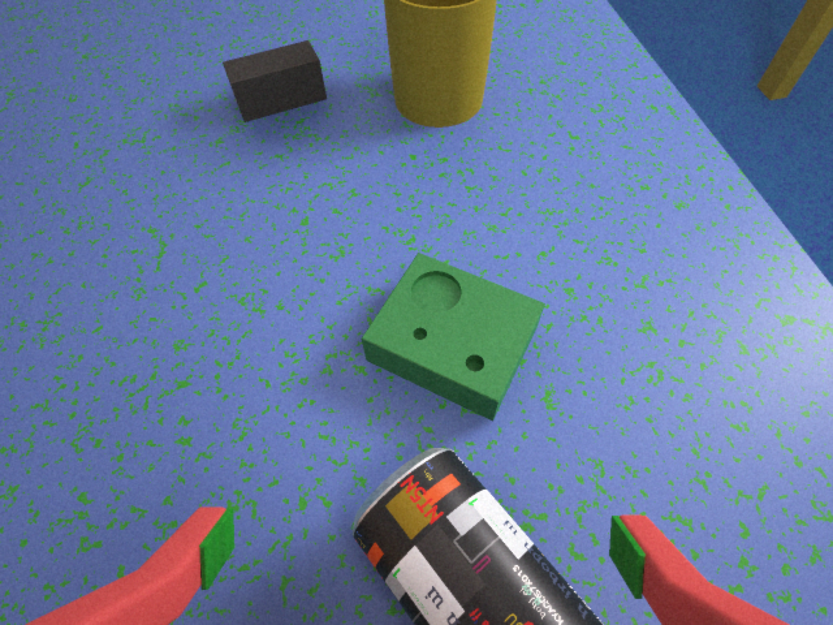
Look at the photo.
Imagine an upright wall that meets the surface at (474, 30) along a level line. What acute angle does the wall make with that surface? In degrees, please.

1°

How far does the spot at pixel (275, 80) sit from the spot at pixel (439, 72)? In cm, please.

11.8 cm

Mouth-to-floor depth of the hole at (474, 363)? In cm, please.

0.8 cm

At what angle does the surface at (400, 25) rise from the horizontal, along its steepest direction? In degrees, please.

89°

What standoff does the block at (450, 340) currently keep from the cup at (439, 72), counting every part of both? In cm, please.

13.3 cm

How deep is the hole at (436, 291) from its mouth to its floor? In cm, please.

0.4 cm

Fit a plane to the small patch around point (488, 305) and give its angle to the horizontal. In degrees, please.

0°

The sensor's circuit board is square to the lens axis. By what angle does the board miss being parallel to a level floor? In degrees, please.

32°

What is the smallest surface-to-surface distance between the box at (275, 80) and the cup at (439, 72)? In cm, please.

5.0 cm

